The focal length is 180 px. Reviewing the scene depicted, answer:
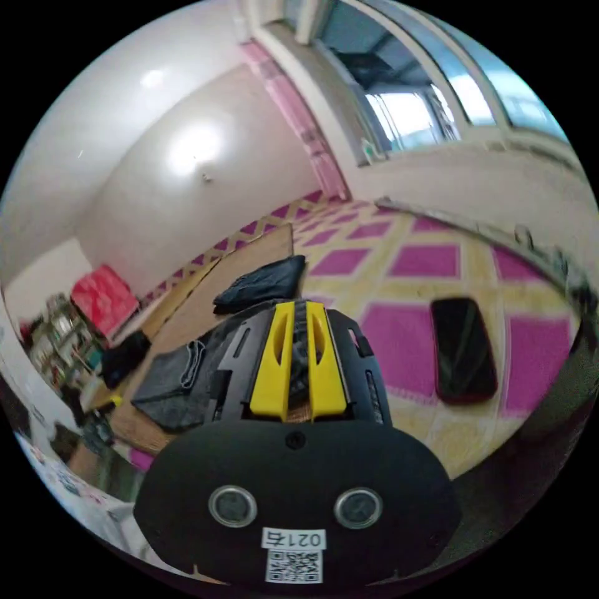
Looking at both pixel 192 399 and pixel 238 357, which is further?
pixel 192 399

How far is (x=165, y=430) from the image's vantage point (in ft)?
0.84

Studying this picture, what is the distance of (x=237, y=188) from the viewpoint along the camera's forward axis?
1.51 m

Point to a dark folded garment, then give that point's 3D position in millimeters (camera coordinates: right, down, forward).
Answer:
(262,284), at (-124, -63, 557)

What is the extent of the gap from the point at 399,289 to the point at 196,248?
2176mm

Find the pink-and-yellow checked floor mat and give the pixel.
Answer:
[399,259]

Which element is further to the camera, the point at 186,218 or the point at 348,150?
the point at 186,218

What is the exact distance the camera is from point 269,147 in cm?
131.1

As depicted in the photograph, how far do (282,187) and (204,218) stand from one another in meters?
0.93

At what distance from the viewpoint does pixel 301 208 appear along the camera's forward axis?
1693 millimetres

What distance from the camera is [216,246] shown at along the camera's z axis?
1836 mm

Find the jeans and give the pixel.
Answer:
[166, 374]

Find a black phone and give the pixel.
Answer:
[465, 356]

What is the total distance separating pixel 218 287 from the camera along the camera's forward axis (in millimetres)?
959

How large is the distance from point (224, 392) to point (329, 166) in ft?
5.38

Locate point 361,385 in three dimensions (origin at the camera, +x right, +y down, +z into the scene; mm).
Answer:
(25, 34, 66)

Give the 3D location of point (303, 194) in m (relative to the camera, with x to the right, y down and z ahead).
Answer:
(0.031, -1.136, 1.611)

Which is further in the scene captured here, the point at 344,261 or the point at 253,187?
the point at 253,187

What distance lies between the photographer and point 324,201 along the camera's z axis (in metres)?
1.65

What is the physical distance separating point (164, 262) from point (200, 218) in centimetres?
81.7

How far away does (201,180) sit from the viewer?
140.9 cm
